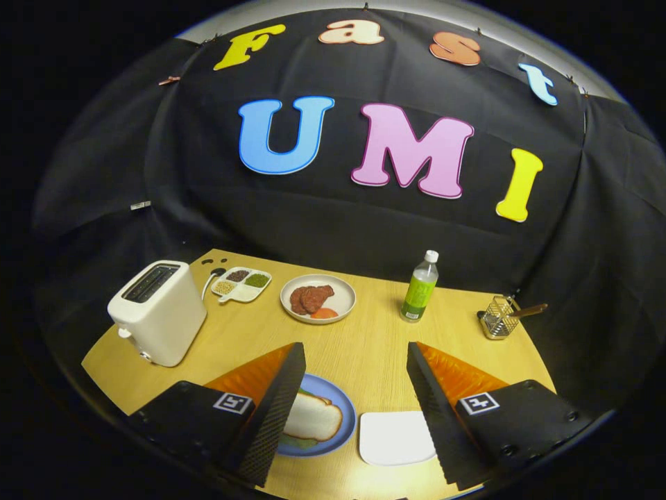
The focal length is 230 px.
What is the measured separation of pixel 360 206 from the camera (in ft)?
2.28

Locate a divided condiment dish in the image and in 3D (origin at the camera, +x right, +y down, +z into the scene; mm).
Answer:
[243, 284], at (-264, 111, 622)

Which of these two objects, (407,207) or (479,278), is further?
(479,278)

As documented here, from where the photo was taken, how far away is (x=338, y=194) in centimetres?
69.1

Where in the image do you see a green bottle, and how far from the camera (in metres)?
(420,288), 0.485 metres

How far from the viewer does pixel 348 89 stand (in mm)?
536

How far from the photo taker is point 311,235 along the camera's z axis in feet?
2.53

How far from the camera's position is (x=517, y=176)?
0.54 meters

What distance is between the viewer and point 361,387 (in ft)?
1.15

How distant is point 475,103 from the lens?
47.1 centimetres

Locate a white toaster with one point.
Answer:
[156, 313]

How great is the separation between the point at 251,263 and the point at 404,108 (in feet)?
2.54

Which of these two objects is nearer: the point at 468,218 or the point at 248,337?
the point at 248,337

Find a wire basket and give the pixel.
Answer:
(499, 317)

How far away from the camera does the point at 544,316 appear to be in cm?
59.8

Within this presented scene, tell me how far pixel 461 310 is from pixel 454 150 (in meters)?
0.56

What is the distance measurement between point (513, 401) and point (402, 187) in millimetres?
677

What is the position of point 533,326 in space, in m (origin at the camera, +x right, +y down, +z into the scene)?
(0.851, 0.377, 0.640)

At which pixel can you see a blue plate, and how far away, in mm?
(345,410), 291 mm

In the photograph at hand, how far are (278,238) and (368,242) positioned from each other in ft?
1.04

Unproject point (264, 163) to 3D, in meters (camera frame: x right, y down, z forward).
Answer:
(-0.235, -0.329, 0.688)

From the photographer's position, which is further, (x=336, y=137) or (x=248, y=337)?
(x=336, y=137)

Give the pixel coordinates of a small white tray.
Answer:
(393,438)
